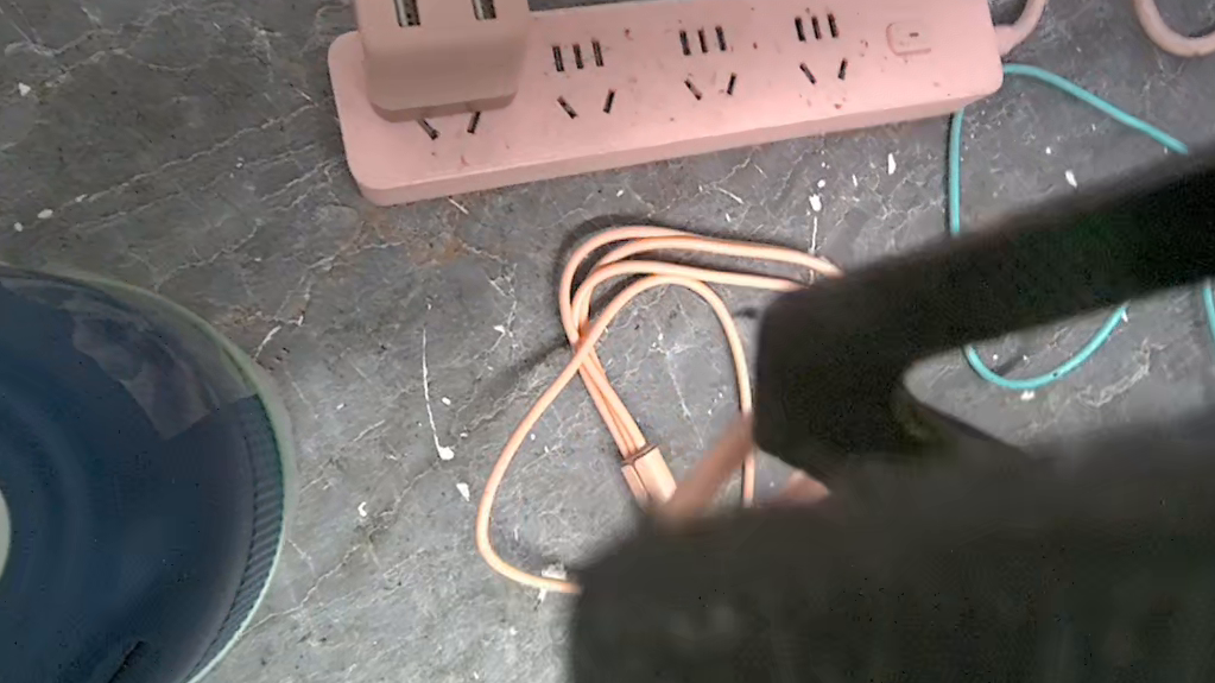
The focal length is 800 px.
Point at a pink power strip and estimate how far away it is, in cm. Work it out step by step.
Pixel: (651, 80)
Opposite edges: (657, 1), (675, 156)
Size in the image = √((675 - 657)² + (156 - 1)²) = 156 px
Physical size ≈ 4.7 cm
Depth = focal length · physical size / size in the image = 800 · 4.7 / 156 = 24.1 cm
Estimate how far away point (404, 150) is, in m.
0.228
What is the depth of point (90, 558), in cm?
12.5
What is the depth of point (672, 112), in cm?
25.2
